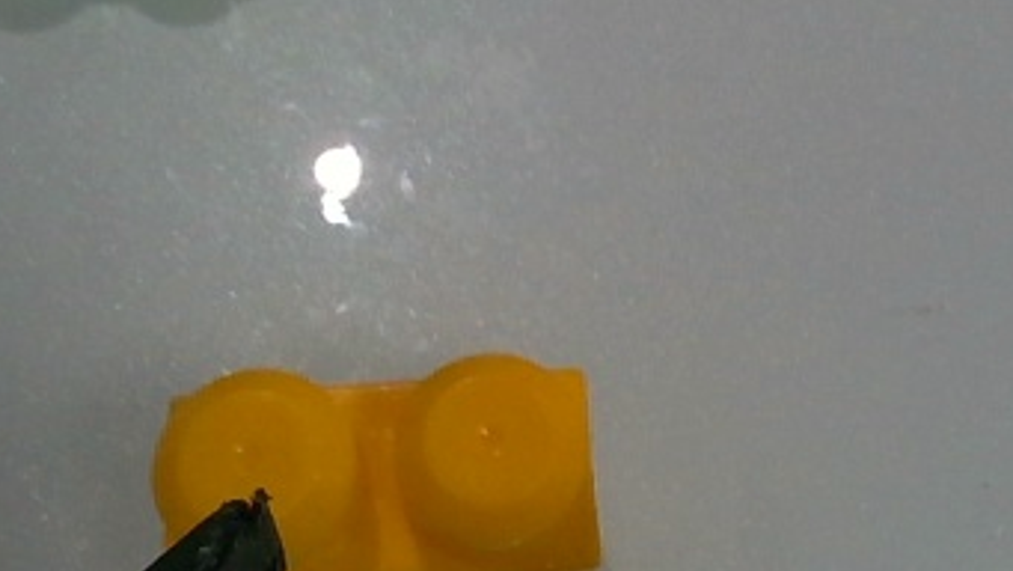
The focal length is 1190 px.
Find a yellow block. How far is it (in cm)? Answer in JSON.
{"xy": [381, 483], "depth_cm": 16.8}
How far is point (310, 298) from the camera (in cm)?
22.9
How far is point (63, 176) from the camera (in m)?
0.235
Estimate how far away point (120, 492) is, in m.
0.211
